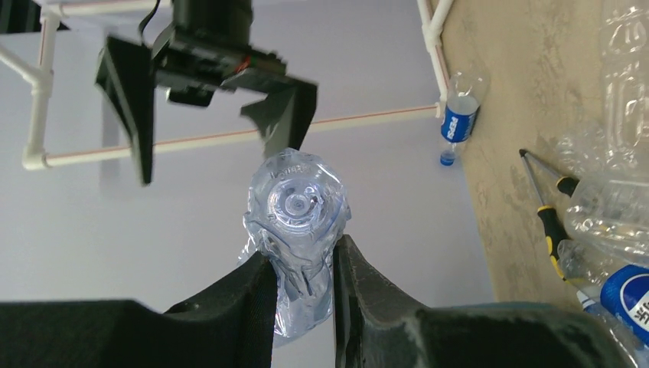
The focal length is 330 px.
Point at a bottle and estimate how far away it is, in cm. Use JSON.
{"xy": [469, 83], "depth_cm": 58.5}
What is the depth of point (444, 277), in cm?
69.2
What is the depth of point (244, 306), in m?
0.07
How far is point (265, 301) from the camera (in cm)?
9.4
